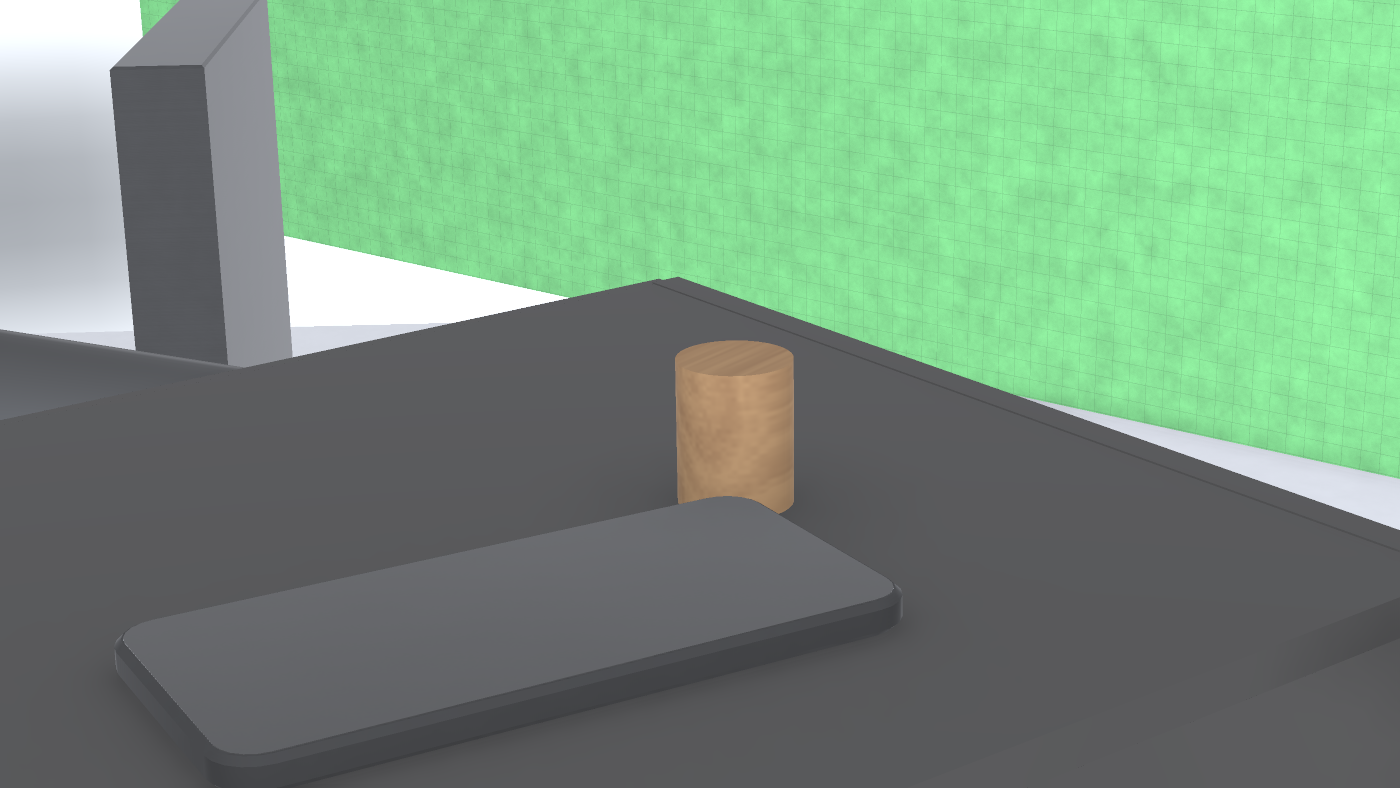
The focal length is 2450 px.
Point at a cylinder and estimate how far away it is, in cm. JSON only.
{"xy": [735, 422], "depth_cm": 58.3}
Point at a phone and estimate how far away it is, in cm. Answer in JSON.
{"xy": [494, 639], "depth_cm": 50.7}
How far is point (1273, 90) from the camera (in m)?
4.421
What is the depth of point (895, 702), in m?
0.494
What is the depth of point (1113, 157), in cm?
466.6
